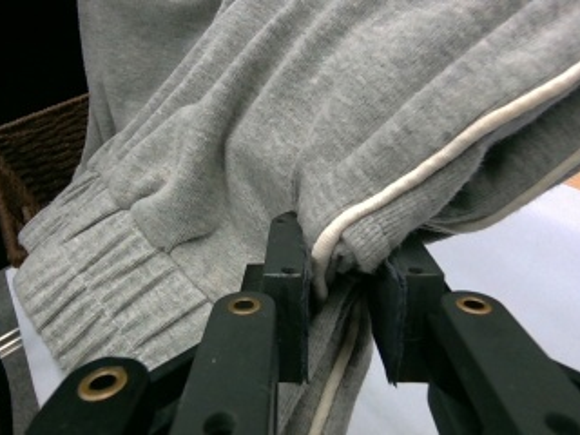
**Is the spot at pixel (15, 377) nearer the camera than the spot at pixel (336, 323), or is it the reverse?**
The spot at pixel (336, 323)

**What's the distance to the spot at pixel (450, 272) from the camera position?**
0.337 m

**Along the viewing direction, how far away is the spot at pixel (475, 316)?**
0.063 m

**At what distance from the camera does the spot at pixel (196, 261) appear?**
0.124 m

